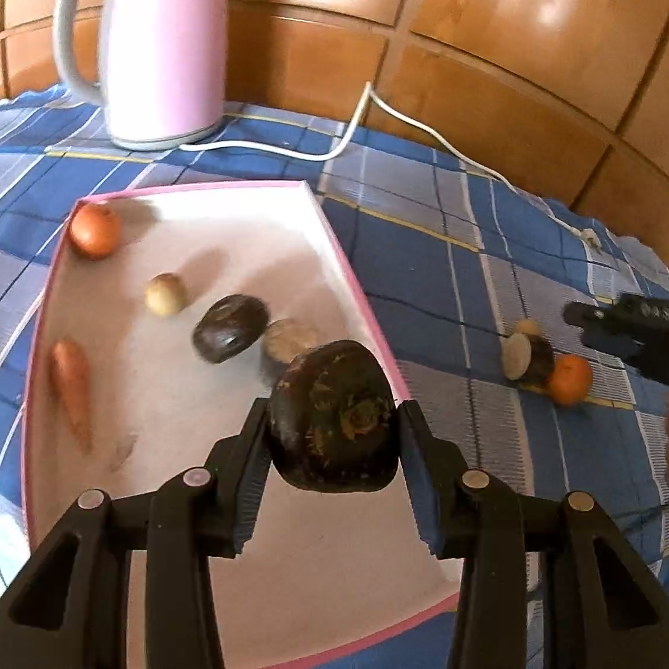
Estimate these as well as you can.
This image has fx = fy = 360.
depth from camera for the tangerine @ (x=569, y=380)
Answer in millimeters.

~229 mm

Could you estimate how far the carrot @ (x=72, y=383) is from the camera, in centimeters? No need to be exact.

~15 cm

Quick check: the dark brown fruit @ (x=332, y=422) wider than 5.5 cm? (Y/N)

N

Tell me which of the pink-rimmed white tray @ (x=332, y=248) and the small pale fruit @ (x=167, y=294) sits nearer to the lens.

the small pale fruit

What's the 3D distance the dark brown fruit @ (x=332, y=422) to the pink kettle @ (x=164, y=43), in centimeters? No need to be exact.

~37 cm

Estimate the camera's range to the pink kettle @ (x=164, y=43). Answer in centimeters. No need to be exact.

~25 cm

